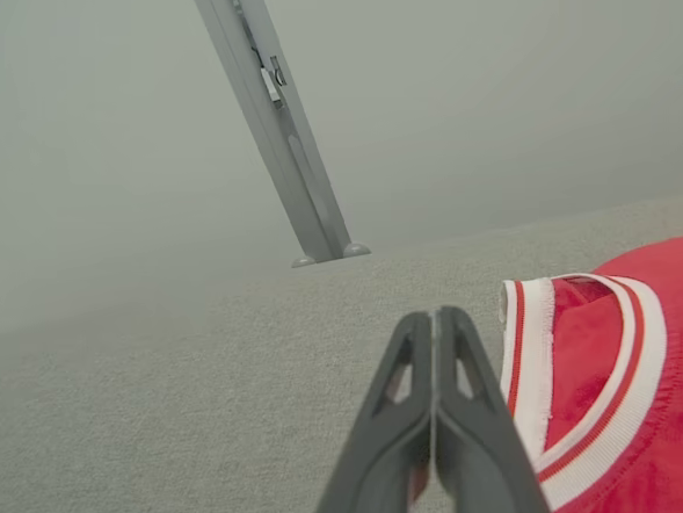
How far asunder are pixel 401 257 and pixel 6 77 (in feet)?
2.060

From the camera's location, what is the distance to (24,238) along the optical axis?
0.934 metres

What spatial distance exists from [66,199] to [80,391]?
523mm

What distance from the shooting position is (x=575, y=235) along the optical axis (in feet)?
1.357

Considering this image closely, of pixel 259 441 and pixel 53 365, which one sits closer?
pixel 259 441

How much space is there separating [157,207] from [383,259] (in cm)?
48.3

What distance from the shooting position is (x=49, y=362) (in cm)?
50.0

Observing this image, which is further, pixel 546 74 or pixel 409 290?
pixel 546 74

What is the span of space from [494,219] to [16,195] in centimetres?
68.3

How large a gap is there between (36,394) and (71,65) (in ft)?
1.586

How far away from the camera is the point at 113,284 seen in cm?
94.2

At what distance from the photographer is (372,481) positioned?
7.1 cm

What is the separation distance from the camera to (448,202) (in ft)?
2.485

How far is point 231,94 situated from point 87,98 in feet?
0.633

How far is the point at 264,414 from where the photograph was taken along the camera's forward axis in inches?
13.07

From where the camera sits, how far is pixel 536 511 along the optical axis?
6.2 cm

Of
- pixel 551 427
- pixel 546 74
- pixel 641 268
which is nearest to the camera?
pixel 551 427

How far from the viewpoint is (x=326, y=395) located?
329 millimetres

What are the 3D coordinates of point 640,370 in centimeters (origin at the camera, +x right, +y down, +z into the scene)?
(11.2, 4.3, 20.0)

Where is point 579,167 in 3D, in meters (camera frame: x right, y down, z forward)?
(0.299, -0.112, 0.690)

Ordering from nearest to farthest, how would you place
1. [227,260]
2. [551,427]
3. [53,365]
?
[551,427], [53,365], [227,260]

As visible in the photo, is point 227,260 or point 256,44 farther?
point 227,260

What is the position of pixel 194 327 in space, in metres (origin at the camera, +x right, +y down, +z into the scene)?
(-0.111, 0.056, 0.461)
